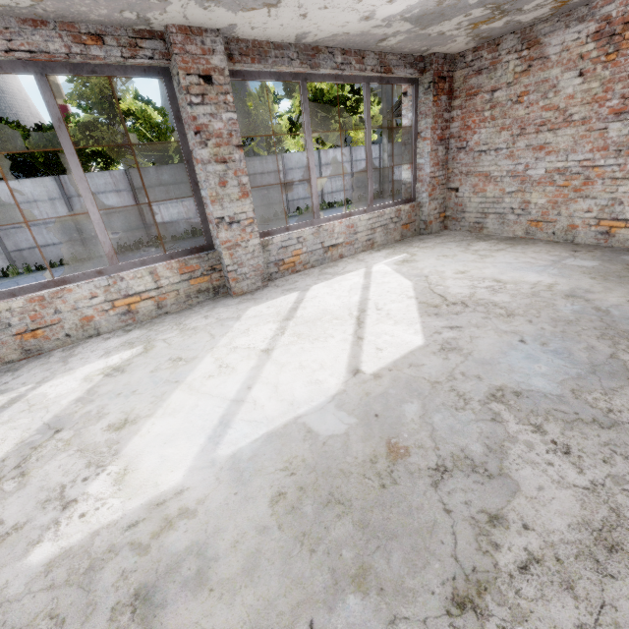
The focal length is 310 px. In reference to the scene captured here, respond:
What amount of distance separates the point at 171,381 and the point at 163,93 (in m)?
98.9

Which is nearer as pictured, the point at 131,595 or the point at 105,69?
the point at 131,595

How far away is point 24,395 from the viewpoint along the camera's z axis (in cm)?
300

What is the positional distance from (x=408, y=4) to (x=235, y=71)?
222cm

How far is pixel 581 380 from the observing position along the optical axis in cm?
233

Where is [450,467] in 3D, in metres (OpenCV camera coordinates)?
(0.79, 0.88, 1.82)

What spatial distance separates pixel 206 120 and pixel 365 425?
3.93 metres

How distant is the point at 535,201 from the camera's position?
553 cm

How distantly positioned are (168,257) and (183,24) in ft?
8.61

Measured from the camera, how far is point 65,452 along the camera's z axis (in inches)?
89.4

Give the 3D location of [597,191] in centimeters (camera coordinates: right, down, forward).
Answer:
(433, -189, 482)

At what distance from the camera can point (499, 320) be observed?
10.6 feet

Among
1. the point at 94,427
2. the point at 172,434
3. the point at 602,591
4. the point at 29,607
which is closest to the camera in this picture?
the point at 602,591

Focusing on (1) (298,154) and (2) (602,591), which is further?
(1) (298,154)

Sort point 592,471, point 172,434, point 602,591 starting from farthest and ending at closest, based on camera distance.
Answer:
point 172,434, point 592,471, point 602,591

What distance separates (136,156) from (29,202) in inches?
247

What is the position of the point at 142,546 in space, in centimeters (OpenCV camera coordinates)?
(-89, 119, 161)

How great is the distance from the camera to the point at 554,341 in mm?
2811

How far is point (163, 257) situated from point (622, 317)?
5.26 metres

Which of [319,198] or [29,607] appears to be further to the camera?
[319,198]

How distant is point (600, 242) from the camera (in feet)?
16.3

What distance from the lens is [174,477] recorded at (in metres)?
1.97

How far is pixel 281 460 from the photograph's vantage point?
2.00 meters
